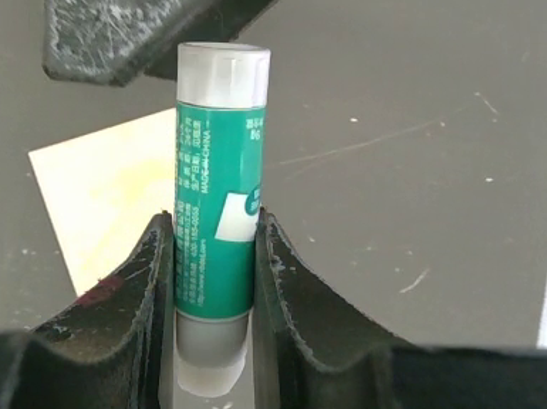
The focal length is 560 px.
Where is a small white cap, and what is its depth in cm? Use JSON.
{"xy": [220, 74], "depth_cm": 11.0}
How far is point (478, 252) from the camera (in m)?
0.587
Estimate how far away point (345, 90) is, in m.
0.497
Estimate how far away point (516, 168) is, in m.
0.599
